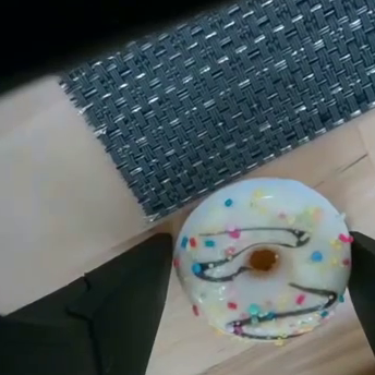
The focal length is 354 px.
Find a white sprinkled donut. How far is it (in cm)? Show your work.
Pixel: (264, 274)
Endpoints: (173, 251), (350, 266)
Apparent size = √((350 - 173)² + (266 - 251)²) = 178 px
Real size ≈ 4.7 cm
Depth = focal length × real size / apparent size = 354 × 4.7 / 178 = 9.3 cm
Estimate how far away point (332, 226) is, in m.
0.091
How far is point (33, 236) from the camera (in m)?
0.107
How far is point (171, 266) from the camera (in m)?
0.111
